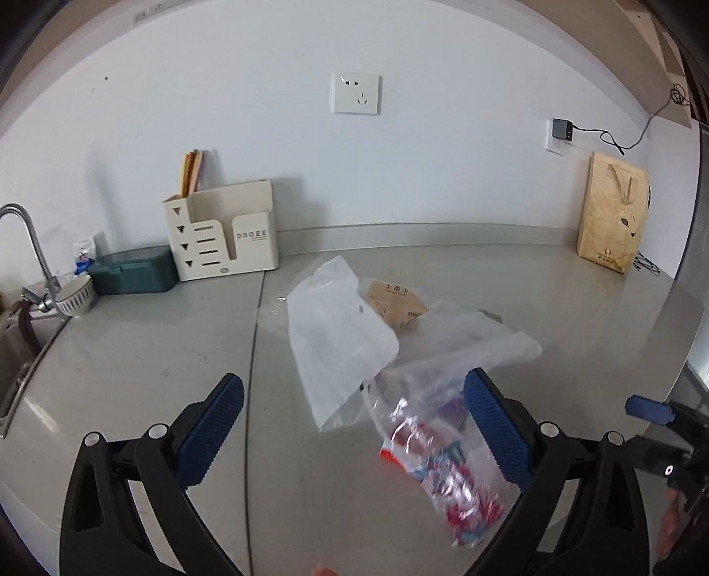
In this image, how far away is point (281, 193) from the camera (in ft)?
1.713

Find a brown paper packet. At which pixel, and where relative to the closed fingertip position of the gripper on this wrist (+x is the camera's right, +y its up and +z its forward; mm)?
(397, 304), offset (53, 24, 201)

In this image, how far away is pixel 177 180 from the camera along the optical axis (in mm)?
450

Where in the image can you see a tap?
[52, 283]

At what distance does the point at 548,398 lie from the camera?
249mm

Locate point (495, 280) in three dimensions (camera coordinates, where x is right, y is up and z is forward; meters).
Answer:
(0.284, 0.029, 0.495)

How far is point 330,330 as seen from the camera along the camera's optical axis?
0.926 feet

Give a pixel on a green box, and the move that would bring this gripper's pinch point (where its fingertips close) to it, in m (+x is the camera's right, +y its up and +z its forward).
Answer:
(133, 277), offset (-0.445, 0.070, 0.289)

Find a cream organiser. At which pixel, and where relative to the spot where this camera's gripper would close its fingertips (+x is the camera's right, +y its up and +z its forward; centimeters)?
(222,235), offset (-23.9, 14.3, 31.9)

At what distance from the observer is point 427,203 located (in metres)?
0.594

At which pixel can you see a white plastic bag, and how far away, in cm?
(337,346), 26.4 cm

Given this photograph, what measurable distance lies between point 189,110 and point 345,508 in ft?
2.170

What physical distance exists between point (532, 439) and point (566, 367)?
0.339 metres

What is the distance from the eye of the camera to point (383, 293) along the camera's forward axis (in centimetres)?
33.8

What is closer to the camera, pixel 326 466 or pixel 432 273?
pixel 326 466

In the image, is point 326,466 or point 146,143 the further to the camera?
point 146,143

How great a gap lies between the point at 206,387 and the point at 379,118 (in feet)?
1.820

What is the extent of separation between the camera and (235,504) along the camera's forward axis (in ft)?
0.539

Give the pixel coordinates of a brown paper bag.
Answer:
(612,217)

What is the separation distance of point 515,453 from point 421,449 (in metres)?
0.120

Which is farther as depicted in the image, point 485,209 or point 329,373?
point 485,209

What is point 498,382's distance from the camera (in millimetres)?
282

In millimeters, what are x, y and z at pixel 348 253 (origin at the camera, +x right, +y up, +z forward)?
(-12, 89, 585)
